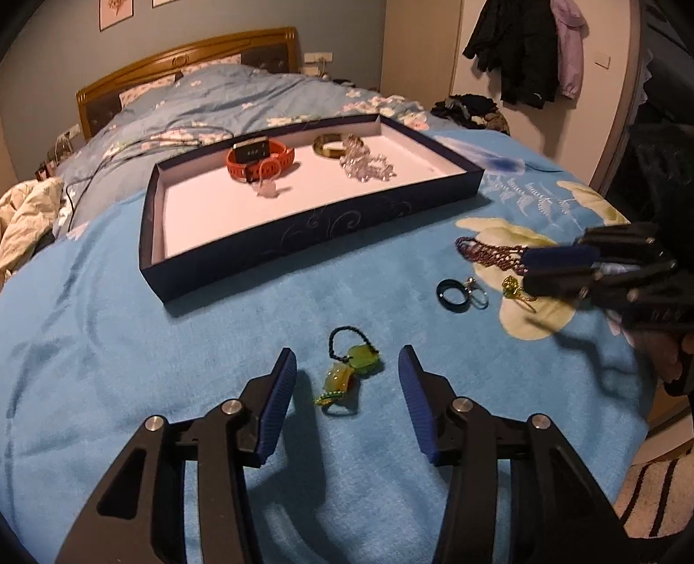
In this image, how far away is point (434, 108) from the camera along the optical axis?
1.511 meters

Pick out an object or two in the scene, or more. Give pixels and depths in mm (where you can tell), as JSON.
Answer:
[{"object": "small silver ring", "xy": [478, 295]}, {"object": "blue blanket", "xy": [124, 352], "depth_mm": 123}, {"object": "gold bangle", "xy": [329, 145]}, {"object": "orange watch", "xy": [259, 162], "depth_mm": 235}]

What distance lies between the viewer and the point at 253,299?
0.158 meters

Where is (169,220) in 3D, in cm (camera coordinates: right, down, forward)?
(-16.1, -5.6, 20.7)

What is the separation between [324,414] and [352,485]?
0.118 ft

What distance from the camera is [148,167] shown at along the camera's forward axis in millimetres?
394

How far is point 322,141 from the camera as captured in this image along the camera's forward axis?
1.009ft

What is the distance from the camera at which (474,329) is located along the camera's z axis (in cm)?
14.9

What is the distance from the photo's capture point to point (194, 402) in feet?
0.366

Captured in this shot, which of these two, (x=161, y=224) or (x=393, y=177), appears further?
(x=393, y=177)

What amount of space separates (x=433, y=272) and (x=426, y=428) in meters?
0.120

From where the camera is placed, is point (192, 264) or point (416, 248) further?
point (416, 248)

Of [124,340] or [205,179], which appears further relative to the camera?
[205,179]

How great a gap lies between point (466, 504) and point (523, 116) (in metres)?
1.854

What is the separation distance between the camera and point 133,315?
141 millimetres

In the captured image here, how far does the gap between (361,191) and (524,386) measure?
202mm

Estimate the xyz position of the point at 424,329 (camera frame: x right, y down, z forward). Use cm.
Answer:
(4.3, 2.6, 14.8)

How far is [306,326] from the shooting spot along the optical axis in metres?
0.147
